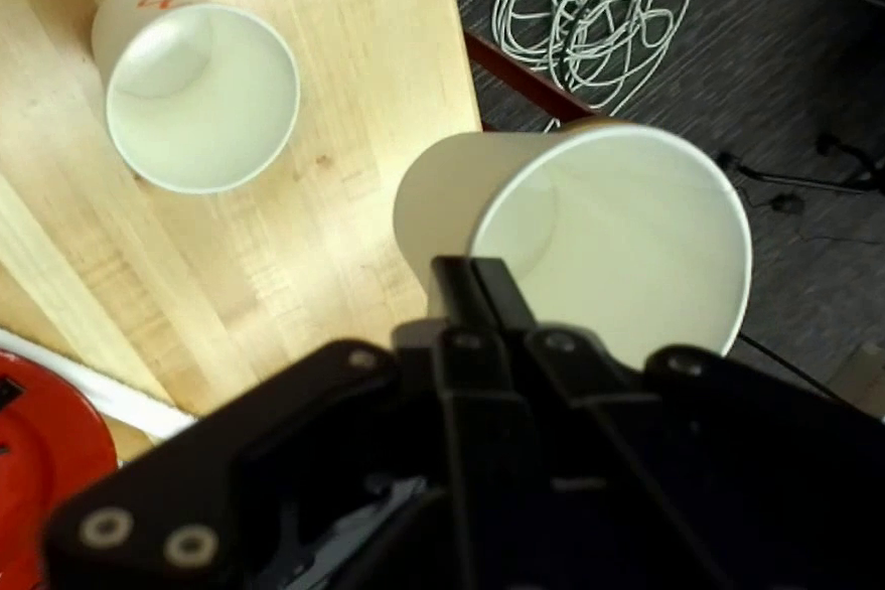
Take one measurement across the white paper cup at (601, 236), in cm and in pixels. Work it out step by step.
Physical size ≈ 10.5 cm
Edge pixels: (399, 185), (751, 275)
Size in pixels = √((751 − 399)² + (275 − 185)²) = 363 px
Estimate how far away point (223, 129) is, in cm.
33.0
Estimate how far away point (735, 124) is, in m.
2.377
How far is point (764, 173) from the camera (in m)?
2.513
